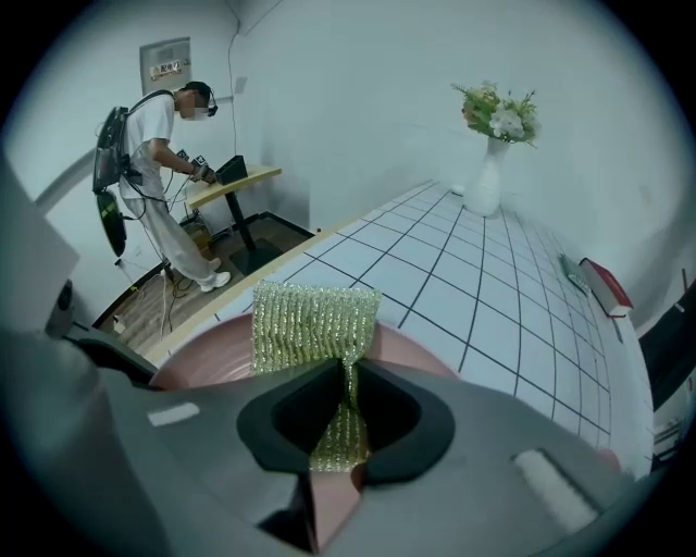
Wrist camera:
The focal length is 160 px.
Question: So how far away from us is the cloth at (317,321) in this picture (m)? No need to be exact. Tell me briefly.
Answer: Depth: 0.12 m.

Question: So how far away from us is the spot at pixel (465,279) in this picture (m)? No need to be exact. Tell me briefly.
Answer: Depth: 0.19 m.

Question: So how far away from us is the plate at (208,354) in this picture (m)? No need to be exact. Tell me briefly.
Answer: Depth: 0.10 m.

